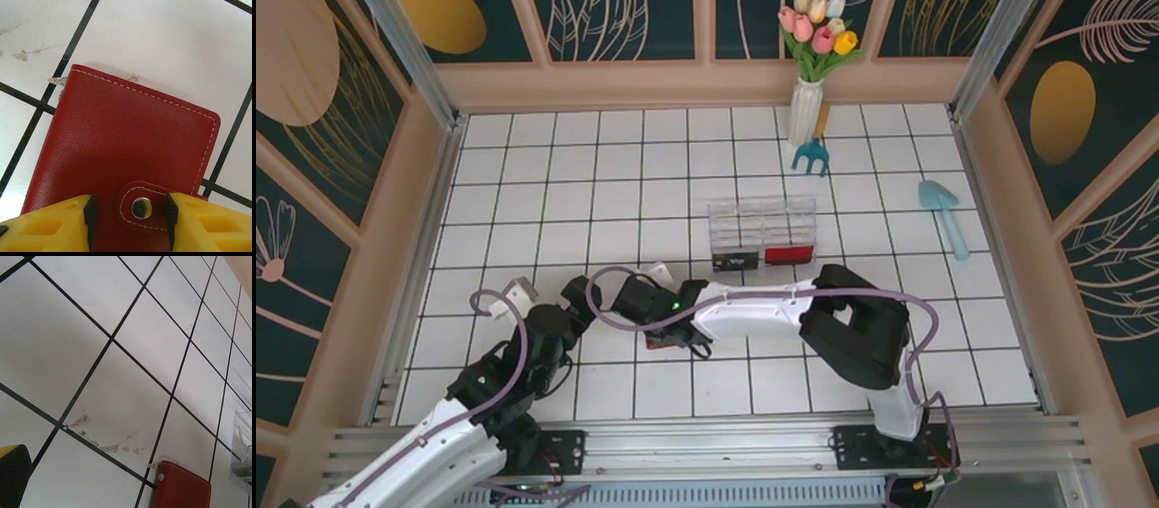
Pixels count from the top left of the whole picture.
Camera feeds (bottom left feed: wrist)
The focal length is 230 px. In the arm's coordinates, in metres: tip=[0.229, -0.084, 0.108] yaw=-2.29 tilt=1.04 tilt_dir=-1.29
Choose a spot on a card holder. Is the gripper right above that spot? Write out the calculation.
Card holder: at (181, 489)
Spot straight below the gripper: (43, 456)
Offset right in the picture ≈ 0.139 m
Offset up in the picture ≈ -0.031 m
Picture right, in the arm's axes = (cos(yaw), sin(yaw)) = (cos(-2.29), sin(-2.29)) = (-0.659, -0.752)
Picture up, in the arm's axes = (-sin(yaw), cos(yaw)) = (0.752, -0.659)
Move = offset right · picture right + offset up · picture up = 0.139 · (-0.659, -0.752) + (-0.031) · (0.752, -0.659) = (-0.115, -0.084) m
Target = tip + move = (0.229, -0.084) + (-0.115, -0.084) = (0.114, -0.168) m
Length of the move = √((-0.115)² + (-0.084)²) = 0.142 m
Lined up (within 0.02 m)? 0.142 ≥ 0.02, so no
